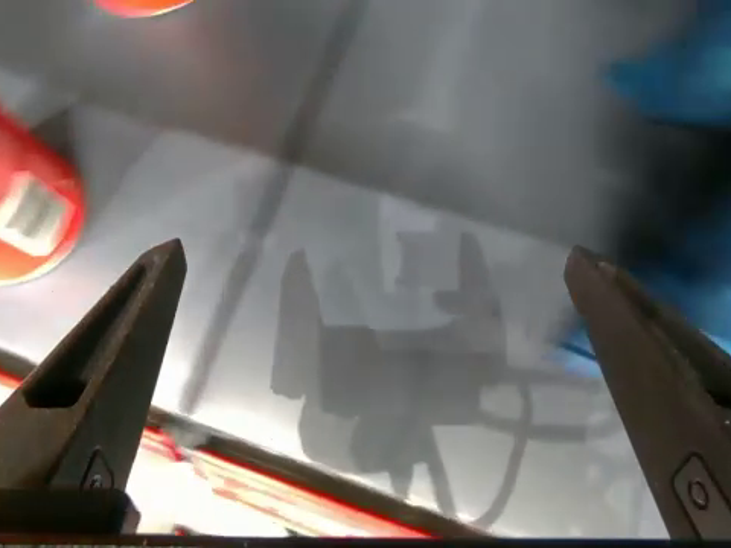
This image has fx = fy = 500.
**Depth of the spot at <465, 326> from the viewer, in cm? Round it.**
22 cm.

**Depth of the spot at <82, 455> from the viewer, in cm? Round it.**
7 cm.

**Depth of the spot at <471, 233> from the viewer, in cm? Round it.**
24 cm.

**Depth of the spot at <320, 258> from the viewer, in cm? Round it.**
23 cm.

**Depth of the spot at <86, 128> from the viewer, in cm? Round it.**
25 cm.

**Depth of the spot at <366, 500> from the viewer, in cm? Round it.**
20 cm.

